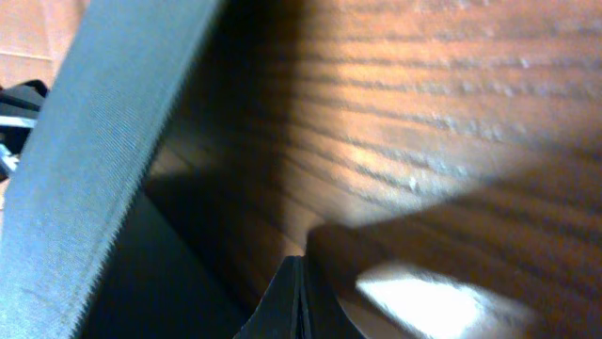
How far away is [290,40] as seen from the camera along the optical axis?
89 mm

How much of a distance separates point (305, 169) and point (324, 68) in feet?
0.097

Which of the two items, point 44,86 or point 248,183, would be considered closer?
point 248,183

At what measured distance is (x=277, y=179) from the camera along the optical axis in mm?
104

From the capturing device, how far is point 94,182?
8.6 centimetres

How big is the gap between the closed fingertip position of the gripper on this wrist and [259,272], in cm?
3.3

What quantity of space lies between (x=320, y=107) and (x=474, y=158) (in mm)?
41

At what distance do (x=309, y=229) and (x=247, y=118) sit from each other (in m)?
0.047

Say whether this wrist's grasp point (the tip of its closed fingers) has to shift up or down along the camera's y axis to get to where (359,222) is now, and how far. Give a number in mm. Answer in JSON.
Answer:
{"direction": "up", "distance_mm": 21}

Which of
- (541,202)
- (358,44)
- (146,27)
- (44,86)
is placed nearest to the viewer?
(541,202)

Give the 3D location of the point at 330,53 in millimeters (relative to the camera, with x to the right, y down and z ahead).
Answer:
(8, -29, 78)

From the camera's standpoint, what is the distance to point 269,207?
0.362 feet

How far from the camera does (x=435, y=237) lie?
0.064 m

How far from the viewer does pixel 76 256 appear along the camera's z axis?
0.078m

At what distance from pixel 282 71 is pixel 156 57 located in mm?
36

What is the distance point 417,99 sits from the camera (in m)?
0.063

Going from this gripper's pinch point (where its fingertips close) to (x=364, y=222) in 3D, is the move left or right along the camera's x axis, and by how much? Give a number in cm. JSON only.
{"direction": "right", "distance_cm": 1.7}

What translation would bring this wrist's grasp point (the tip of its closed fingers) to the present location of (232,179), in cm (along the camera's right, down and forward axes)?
(-2.7, -3.0, 3.3)

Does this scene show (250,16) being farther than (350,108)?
Yes

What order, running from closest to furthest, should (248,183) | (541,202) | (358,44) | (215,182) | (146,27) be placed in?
(541,202), (358,44), (146,27), (248,183), (215,182)

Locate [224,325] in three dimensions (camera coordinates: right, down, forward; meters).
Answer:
(-0.033, 0.069, 0.134)

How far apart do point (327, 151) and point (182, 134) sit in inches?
4.20

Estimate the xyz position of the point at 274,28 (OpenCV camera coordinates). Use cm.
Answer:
(-0.7, -4.3, 9.3)

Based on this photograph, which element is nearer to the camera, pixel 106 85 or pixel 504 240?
pixel 504 240

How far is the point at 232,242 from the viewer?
0.448 feet

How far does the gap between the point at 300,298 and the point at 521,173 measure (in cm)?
5.4

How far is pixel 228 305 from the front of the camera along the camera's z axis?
14.1 cm
